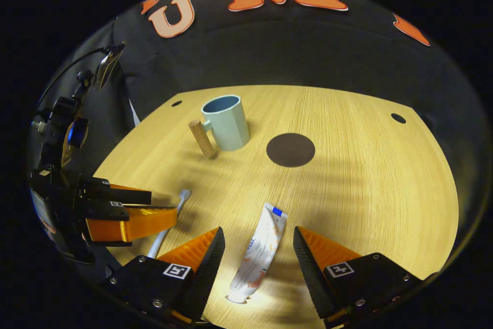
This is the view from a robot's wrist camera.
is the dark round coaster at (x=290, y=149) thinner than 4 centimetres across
no
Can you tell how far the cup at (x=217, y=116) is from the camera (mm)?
265 millimetres
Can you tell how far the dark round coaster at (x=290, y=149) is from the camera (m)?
0.303 metres
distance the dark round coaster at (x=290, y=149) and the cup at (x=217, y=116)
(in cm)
15.8 centimetres
